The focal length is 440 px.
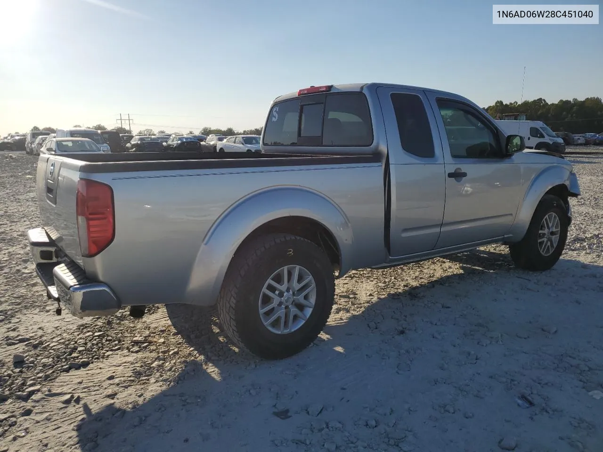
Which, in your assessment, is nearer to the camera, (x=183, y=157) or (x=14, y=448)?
(x=14, y=448)

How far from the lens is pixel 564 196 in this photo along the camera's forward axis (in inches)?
217

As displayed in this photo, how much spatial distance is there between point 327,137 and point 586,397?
2.99 metres

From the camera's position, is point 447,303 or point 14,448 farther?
point 447,303

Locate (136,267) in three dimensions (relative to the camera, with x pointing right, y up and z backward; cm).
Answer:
(-102, -26, -271)

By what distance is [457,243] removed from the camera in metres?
4.45

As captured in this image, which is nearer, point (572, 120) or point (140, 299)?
point (140, 299)

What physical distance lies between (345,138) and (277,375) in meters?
2.26

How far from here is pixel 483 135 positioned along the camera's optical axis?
15.1 ft

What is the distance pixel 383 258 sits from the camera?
3.88 meters

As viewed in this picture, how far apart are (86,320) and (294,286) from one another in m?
2.04

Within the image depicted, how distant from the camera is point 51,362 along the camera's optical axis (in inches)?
128

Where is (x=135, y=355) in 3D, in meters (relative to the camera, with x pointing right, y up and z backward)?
(-1.28, -1.00, -3.38)

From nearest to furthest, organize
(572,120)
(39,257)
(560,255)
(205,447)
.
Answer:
1. (205,447)
2. (39,257)
3. (560,255)
4. (572,120)

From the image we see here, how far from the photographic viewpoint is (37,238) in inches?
136

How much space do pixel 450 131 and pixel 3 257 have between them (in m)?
5.83

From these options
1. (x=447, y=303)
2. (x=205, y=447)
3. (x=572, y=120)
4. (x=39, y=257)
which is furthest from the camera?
(x=572, y=120)

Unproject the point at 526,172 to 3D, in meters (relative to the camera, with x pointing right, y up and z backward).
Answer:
(2.51, 0.60, -4.90)

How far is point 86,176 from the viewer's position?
8.33ft

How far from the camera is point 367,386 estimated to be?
2.94m

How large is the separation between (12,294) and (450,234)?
14.8 ft

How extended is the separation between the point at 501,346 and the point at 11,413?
3442mm

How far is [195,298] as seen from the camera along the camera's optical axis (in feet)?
9.73
